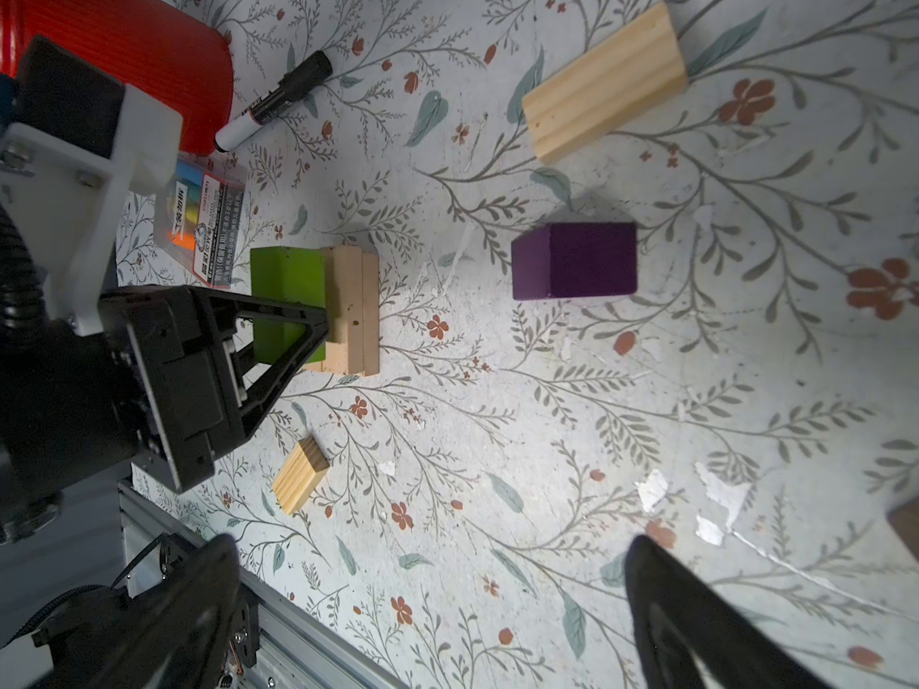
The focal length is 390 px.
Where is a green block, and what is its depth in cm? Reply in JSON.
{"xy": [285, 269], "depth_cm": 20.9}
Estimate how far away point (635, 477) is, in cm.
17.5
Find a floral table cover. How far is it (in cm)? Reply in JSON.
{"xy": [727, 411], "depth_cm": 15.4}
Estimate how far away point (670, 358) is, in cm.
16.4
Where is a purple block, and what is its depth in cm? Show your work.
Location: (569, 260)
Endpoints: (573, 223), (576, 296)
Apparent size = √((576 - 573)² + (296 - 223)²) = 73 px
True size ≈ 2.9 cm
Distance = focal length × true size / apparent size = 390 × 2.9 / 73 = 15.5 cm
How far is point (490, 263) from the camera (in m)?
0.210
